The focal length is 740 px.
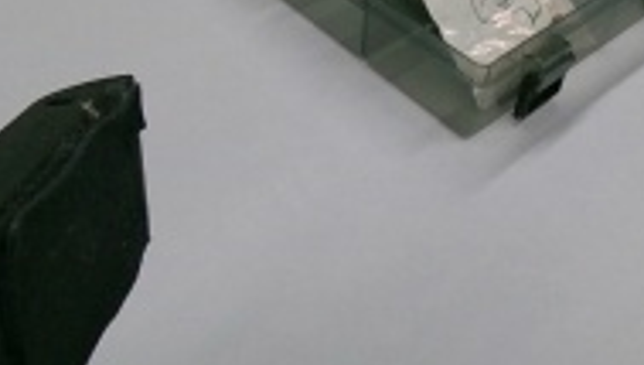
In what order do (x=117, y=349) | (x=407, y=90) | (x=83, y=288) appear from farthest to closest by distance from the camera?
(x=407, y=90), (x=117, y=349), (x=83, y=288)

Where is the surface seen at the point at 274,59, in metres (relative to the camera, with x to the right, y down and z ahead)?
(-0.021, -0.055, 0.330)

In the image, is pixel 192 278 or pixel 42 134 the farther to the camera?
pixel 192 278

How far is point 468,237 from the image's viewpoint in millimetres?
267

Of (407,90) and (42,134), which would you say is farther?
(407,90)

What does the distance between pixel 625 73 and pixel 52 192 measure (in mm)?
305

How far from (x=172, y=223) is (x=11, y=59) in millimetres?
117

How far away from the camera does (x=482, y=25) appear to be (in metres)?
0.312

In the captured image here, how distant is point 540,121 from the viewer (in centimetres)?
30.6

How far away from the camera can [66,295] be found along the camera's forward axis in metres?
0.080

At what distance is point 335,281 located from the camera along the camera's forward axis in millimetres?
254

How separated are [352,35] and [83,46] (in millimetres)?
118

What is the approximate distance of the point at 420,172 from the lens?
0.287 m

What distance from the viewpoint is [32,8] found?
0.347 meters

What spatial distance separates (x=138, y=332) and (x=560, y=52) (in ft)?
0.615

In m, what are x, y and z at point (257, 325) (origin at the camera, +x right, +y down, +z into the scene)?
(-0.020, 0.045, 0.243)

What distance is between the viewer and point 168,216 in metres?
0.270

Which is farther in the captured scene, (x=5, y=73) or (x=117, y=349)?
(x=5, y=73)

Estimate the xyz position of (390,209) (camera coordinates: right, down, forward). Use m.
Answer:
(0.026, 0.010, 0.275)

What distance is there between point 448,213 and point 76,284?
0.205m

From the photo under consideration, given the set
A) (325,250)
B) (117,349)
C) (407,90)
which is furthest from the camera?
(407,90)

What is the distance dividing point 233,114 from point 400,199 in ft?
0.260

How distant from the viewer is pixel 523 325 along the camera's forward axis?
24.4 cm
